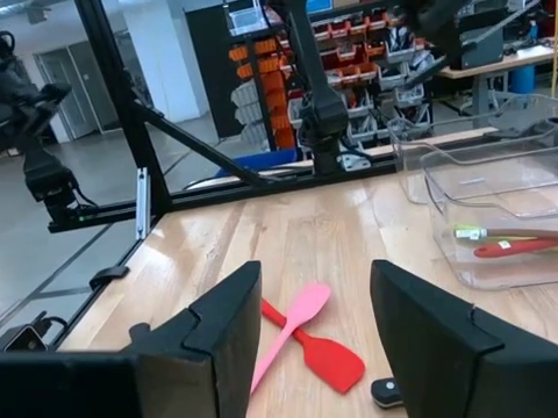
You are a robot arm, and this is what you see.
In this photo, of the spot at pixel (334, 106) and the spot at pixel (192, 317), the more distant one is the spot at pixel (334, 106).
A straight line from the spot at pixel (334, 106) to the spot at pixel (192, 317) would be sixty-seven centimetres long.
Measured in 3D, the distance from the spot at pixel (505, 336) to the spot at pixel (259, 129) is two hundred ninety-one centimetres.
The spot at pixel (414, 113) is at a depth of two hundred twenty-six centimetres.
